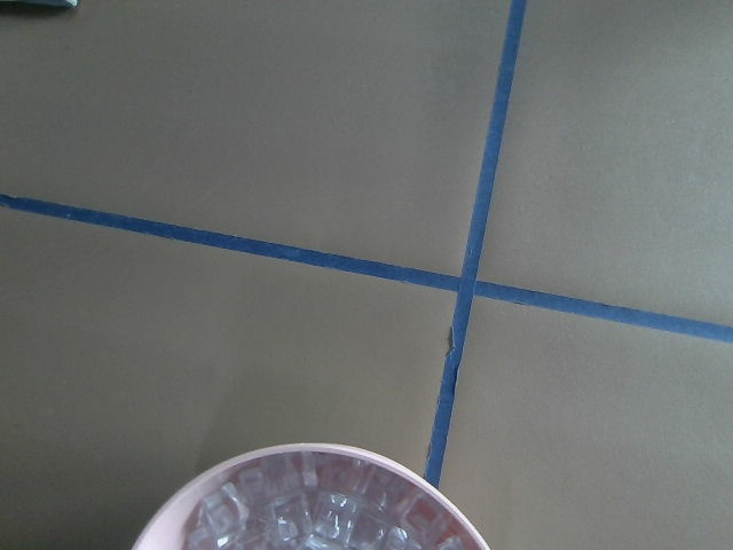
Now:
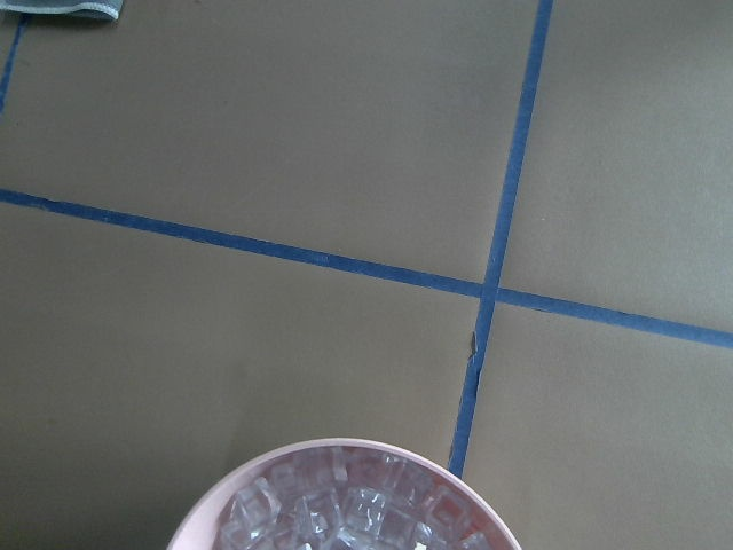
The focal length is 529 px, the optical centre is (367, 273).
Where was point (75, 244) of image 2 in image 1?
[36, 242]
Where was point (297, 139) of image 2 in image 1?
[265, 128]
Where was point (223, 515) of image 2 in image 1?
[190, 521]
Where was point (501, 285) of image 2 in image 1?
[478, 278]
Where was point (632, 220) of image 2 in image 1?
[615, 208]
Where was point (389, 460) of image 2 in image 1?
[360, 463]
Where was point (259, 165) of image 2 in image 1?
[226, 156]
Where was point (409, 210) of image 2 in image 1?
[383, 201]
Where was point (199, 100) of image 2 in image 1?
[163, 89]
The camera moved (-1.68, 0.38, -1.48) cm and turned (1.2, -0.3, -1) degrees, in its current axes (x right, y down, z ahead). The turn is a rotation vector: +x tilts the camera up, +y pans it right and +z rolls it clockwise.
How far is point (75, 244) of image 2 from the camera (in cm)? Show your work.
Same point in image 1: (36, 242)
Lens distortion: small
Without the rotation = (36, 242) rotated by (-1.2, 0.3, 1) degrees = (41, 247)
Disparity in x = 41 - 75 = -34 px
Pixels from centre = 41 - 367 = -326 px
Depth = (focal length * move right - pixels from centre * move ahead) / disparity = (529 * (-1.68) - (-326) * (-1.48)) / (-34) = (-888.72 - 482.48) / (-34) = -1371.2 / (-34) = 40.3 cm
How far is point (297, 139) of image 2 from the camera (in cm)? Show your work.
Same point in image 1: (265, 128)
Lens distortion: small
Without the rotation = (265, 128) rotated by (-1.2, 0.3, 1) degrees = (271, 138)
Disparity in x = 271 - 297 = -26 px
Pixels from centre = 271 - 367 = -96 px
Depth = (focal length * move right - pixels from centre * move ahead) / disparity = (529 * (-1.68) - (-96) * (-1.48)) / (-26) = (-888.72 - 142.08) / (-26) = -1030.8 / (-26) = 39.6 cm
